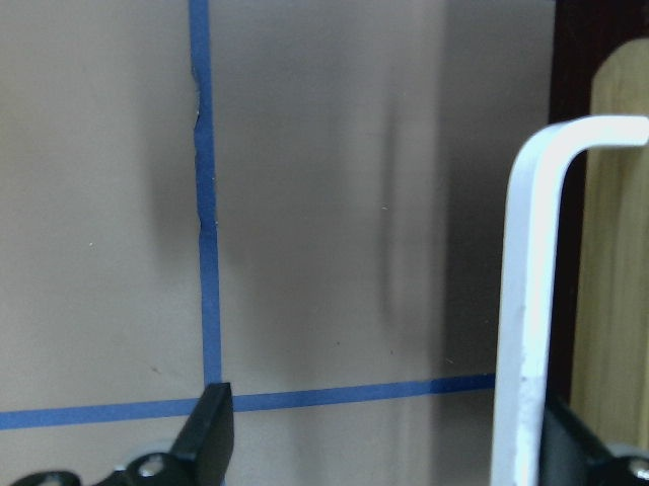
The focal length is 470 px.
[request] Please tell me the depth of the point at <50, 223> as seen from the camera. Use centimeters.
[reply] 23.9
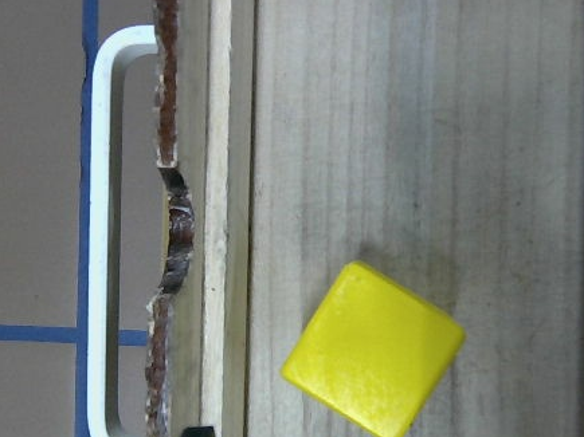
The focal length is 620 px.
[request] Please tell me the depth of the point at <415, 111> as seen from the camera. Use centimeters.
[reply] 24.5
